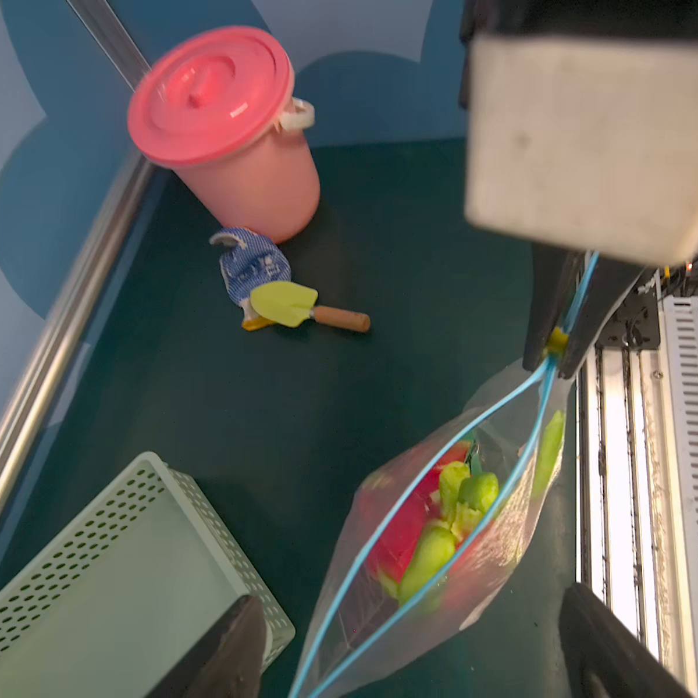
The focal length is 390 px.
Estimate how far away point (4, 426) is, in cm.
49.3
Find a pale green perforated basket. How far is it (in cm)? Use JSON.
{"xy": [138, 575], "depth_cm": 45.9}
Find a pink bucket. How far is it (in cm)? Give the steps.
Location: (220, 122)
Endpoints: (191, 189), (293, 74)
Size in the image = sqrt((293 - 191)^2 + (189 - 74)^2) = 154 px
True size ≈ 18.6 cm
Depth = focal length * true size / size in the image = 390 * 18.6 / 154 = 47.1 cm
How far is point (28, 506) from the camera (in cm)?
51.6
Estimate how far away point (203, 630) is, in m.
0.427
